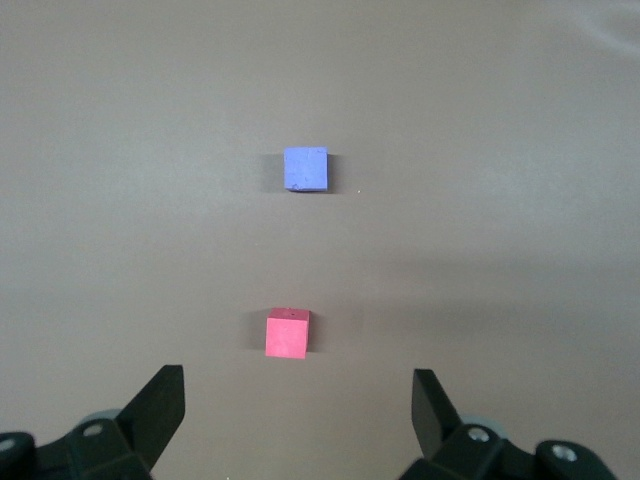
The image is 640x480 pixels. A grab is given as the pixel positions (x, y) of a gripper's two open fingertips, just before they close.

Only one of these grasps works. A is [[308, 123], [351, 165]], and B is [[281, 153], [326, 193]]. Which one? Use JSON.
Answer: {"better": "B", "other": "slips"}

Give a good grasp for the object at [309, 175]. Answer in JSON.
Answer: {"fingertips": [[280, 170], [332, 170]]}

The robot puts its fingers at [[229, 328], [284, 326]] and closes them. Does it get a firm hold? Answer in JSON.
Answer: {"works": false, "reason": "finger_hits_object"}

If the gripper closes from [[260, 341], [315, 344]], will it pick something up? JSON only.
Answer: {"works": true}

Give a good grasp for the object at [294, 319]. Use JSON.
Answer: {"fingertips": [[262, 330], [313, 333]]}

